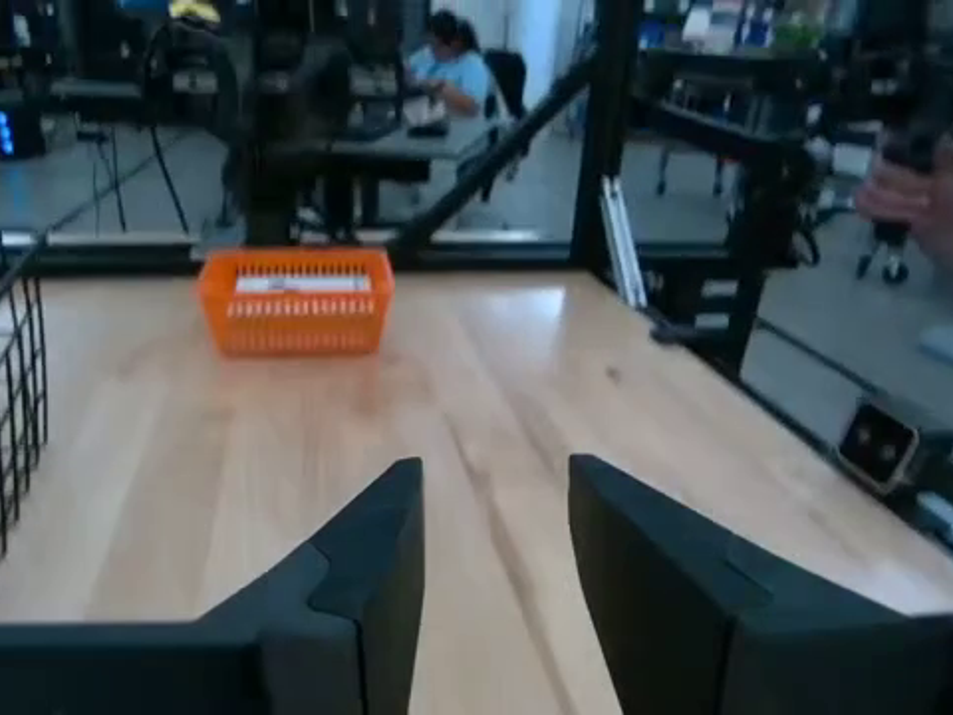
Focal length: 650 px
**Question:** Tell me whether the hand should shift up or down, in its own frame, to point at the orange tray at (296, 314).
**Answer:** down

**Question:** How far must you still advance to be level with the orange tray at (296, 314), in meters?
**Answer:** 0.384

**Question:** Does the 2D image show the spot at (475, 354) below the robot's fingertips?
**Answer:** no

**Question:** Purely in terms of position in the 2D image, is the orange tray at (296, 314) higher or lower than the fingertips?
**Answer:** higher

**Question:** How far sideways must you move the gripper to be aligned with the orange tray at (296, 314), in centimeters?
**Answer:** left 11.6

